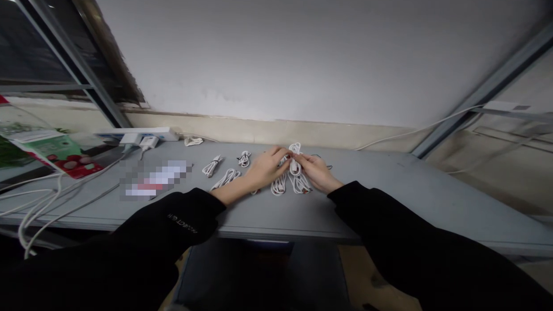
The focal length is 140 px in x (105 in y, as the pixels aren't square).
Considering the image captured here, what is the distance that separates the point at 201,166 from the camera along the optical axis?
0.394 meters

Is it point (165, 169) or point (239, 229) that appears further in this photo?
point (165, 169)

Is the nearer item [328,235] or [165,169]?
[328,235]

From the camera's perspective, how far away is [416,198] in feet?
1.124

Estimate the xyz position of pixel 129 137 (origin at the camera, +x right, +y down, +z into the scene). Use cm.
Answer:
(-48.7, -7.7, 43.1)

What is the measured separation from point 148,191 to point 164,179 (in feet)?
0.144

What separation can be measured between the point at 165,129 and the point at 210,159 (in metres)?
0.228

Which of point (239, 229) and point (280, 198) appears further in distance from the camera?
point (280, 198)

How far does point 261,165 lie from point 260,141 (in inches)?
12.39

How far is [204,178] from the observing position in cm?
34.3

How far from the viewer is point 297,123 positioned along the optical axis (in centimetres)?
51.2

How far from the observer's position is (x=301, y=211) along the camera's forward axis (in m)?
0.296

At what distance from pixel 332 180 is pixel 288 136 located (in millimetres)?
315

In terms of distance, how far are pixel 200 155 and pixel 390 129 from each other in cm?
66.8

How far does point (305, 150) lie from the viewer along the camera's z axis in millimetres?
544

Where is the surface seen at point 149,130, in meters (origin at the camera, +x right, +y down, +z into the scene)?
(-0.443, -0.117, 0.457)

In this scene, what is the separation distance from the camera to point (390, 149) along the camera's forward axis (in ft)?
1.964

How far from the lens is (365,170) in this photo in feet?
1.495

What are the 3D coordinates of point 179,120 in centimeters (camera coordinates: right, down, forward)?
(-36.1, -17.0, 49.6)

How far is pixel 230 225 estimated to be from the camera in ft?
0.805

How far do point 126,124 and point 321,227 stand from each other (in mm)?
753
